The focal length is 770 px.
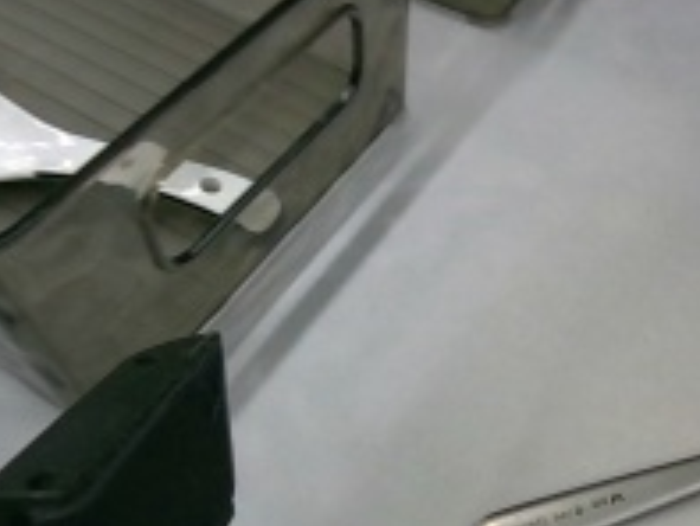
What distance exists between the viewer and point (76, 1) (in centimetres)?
31.0

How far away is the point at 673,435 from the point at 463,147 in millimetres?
119

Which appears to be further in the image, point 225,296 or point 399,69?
point 399,69

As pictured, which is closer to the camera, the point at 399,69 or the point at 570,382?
the point at 570,382

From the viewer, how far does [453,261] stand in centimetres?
23.5

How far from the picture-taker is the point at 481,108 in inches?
10.79

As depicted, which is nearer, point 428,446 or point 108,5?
point 428,446

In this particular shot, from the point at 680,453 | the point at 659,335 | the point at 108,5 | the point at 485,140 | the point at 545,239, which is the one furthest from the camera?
the point at 108,5

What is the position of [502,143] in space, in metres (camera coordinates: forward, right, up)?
(0.264, 0.053, 0.041)

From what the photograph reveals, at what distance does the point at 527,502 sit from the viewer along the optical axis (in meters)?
0.188

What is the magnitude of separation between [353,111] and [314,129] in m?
0.020

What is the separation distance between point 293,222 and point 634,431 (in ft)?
0.383

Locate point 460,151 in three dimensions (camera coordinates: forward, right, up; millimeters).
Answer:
(262, 38, 38)

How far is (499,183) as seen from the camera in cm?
25.3

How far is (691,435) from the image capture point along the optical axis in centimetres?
19.7

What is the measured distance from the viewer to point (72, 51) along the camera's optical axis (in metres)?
0.294

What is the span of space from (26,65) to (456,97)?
149 mm

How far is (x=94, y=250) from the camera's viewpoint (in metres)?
0.168

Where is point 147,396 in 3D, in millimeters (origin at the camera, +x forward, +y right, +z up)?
(84, -21, -14)

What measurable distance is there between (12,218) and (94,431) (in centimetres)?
18.9

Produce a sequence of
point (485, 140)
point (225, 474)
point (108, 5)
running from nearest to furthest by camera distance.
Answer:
point (225, 474) → point (485, 140) → point (108, 5)

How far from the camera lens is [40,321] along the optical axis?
0.551 ft

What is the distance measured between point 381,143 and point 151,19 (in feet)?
0.342
